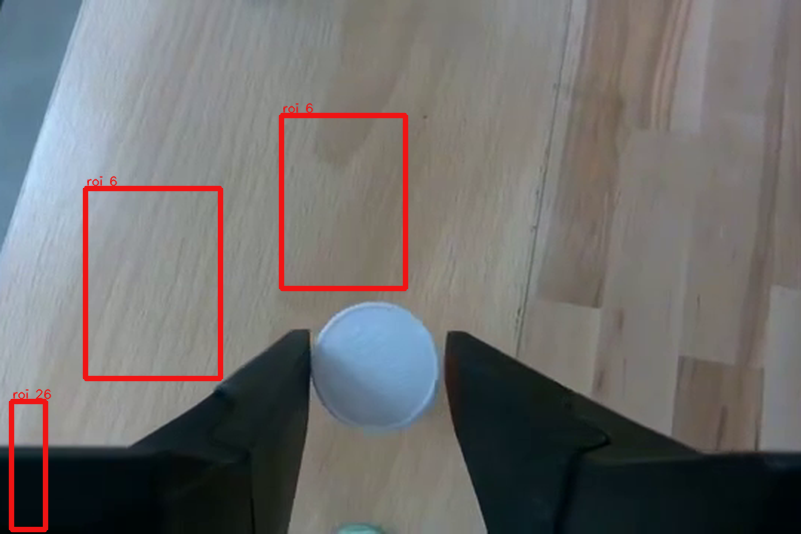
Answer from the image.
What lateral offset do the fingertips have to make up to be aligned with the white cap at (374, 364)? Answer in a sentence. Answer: I need to move sideways to line up with the white cap at (374, 364), and the move is 4mm to the left.
